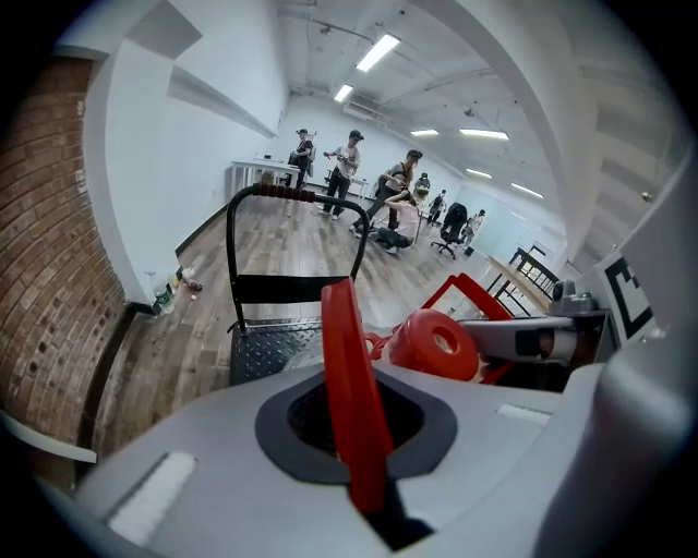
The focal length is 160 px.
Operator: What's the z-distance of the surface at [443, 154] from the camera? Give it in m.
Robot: 4.48 m
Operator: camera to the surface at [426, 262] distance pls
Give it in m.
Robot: 2.63 m
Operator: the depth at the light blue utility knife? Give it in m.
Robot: not visible
